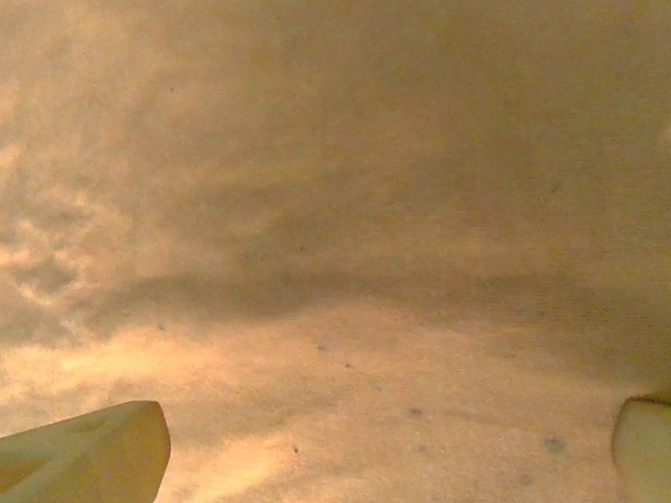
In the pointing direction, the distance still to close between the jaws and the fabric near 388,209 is 0.021 m.
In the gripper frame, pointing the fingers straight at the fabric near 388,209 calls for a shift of 0.001 m left and 0.036 m up.
